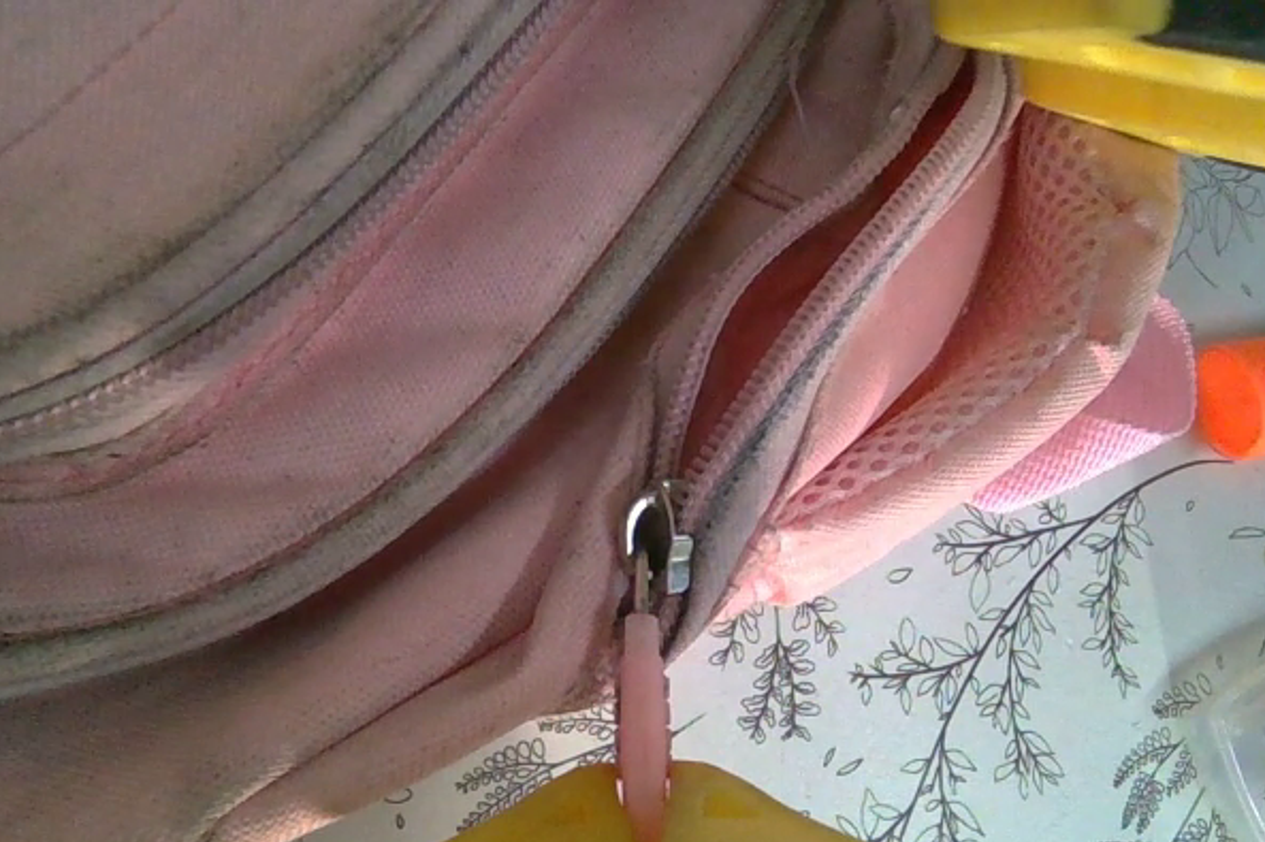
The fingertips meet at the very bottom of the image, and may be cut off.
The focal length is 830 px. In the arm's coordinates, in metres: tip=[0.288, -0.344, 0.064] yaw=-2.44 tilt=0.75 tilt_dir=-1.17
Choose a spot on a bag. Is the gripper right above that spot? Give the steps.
Bag: pixel (367, 314)
Where the gripper would land: (576, 791)
Gap right in the image ≈ -0.035 m
Gap up in the image ≈ 0.061 m
Image right, in the arm's axes = (cos(yaw), sin(yaw)) = (cos(-2.44), sin(-2.44)) = (-0.764, -0.645)
Image up, in the arm's axes = (-sin(yaw), cos(yaw)) = (0.645, -0.764)
Move = gap right * image right + gap up * image up = -0.035 * (-0.764, -0.645) + 0.061 * (0.645, -0.764) = (0.066, -0.024) m
Target = tip + move = (0.288, -0.344) + (0.066, -0.024) = (0.354, -0.368) m
Length of the move = sqrt(0.066^2 + (-0.024)^2) = 0.070 m
Lined up (within 0.02 m)? 0.070 >= 0.02, so no
